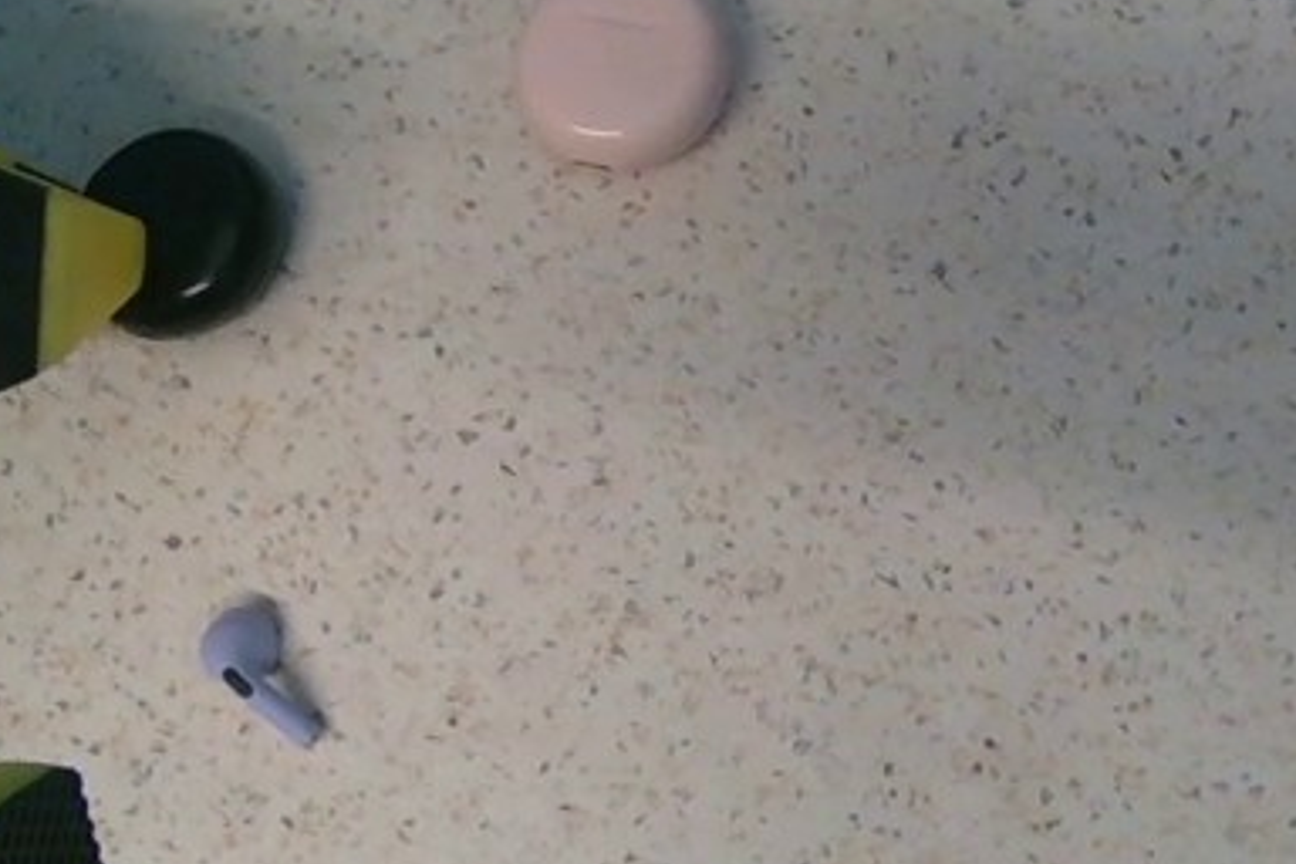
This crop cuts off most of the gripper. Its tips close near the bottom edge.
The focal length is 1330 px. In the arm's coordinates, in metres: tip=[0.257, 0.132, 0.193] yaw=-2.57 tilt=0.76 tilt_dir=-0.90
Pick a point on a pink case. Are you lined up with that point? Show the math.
Pink case: at (629, 62)
Where the gripper would land if lowered vertically: (819, 767)
Error right in the image ≈ -0.037 m
Error up in the image ≈ 0.148 m
Image right, in the arm's axes = (cos(yaw), sin(yaw)) = (cos(-2.57), sin(-2.57)) = (-0.841, -0.541)
Image up, in the arm's axes = (-sin(yaw), cos(yaw)) = (0.541, -0.841)
Move = error right * image right + error up * image up = -0.037 * (-0.841, -0.541) + 0.148 * (0.541, -0.841) = (0.111, -0.104) m
Goal = tip + move = (0.257, 0.132) + (0.111, -0.104) = (0.368, 0.028) m
Length of the move = sqrt(0.111^2 + (-0.104)^2) = 0.152 m
Lined up (within 0.02 m)? 0.152 >= 0.02, so no
